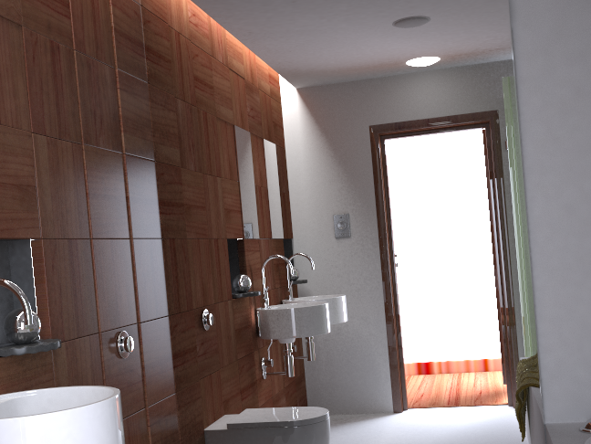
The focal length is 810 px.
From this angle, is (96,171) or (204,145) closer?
(96,171)

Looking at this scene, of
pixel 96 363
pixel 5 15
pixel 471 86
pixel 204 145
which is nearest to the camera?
pixel 5 15

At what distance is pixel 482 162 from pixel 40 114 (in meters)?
1.58

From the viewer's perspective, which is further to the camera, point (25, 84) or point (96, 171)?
point (96, 171)

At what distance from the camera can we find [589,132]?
298 cm

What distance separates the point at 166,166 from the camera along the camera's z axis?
331 centimetres

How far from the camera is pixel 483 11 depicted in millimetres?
3054

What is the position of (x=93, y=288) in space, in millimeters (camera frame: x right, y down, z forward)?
(-678, 222, 2694)

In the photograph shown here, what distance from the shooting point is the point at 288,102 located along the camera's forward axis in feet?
10.5

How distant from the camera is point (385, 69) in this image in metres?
3.13

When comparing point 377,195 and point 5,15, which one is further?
point 377,195

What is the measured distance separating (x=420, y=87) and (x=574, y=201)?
71 centimetres

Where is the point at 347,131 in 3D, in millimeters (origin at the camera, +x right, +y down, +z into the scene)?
(198, -349, 3155)

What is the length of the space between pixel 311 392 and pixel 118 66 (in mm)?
1453

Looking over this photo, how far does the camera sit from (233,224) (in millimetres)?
3246

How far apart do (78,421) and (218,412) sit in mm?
1554

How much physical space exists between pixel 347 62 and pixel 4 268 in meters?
1.51

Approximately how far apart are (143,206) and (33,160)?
78 cm

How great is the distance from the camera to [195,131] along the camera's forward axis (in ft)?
10.8

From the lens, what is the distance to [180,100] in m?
3.31

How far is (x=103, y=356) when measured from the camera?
2702 millimetres

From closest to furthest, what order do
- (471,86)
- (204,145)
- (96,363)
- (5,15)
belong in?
1. (5,15)
2. (96,363)
3. (471,86)
4. (204,145)

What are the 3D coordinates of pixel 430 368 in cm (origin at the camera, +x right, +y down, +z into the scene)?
(51, 56, 307)
